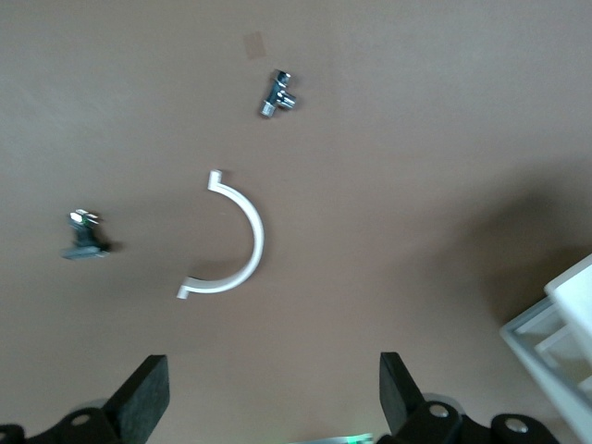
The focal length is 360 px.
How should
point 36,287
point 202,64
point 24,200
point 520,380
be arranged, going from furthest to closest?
point 520,380 → point 36,287 → point 24,200 → point 202,64

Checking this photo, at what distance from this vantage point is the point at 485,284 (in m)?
0.56

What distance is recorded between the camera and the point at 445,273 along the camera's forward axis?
1.806ft

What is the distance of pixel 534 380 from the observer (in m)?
0.61

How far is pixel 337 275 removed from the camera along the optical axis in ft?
1.78

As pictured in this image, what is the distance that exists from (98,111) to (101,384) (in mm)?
426

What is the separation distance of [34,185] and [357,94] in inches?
17.92

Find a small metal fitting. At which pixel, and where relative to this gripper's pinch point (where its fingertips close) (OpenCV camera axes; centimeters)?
[276,94], offset (-1.9, -23.0, 29.4)

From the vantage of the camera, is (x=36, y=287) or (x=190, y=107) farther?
(x=36, y=287)

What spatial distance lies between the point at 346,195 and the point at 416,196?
4.02 inches

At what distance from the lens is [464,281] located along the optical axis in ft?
1.82

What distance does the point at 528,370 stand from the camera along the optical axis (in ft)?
1.98

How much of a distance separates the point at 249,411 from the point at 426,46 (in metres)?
0.62

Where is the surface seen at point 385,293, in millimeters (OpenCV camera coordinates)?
(134, 105, 555)

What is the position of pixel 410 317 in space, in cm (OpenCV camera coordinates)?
(17.7, 14.6, 56.8)

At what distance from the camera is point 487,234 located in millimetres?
536

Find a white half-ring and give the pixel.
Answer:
(258, 236)

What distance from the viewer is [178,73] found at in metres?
0.46

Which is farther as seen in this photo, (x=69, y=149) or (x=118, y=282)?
(x=118, y=282)
